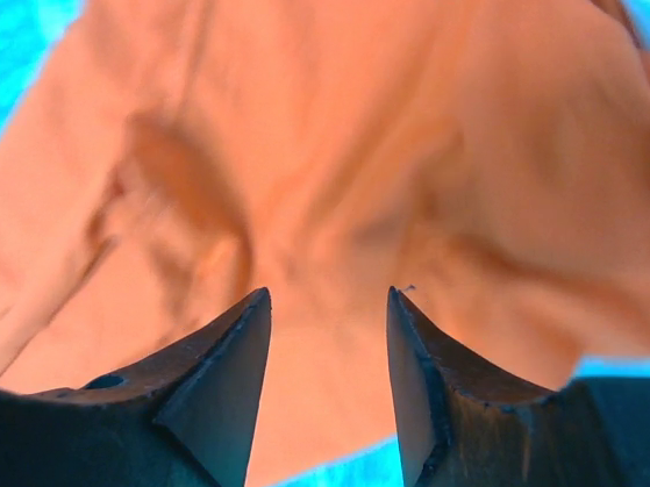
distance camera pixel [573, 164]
0.144 metres
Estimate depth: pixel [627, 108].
0.134 metres
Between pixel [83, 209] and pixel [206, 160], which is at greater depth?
Pixel [83, 209]
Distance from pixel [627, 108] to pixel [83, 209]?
0.223 metres
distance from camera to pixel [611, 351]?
0.166 metres
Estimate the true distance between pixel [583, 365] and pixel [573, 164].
0.080 metres
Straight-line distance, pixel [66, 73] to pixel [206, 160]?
0.068 metres
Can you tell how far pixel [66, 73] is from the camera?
0.190 metres
